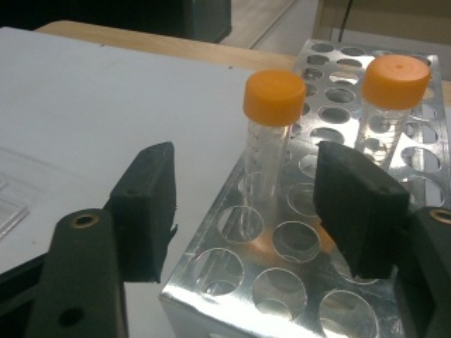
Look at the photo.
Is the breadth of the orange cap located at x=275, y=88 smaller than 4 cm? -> yes
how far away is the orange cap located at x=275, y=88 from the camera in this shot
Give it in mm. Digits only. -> 104
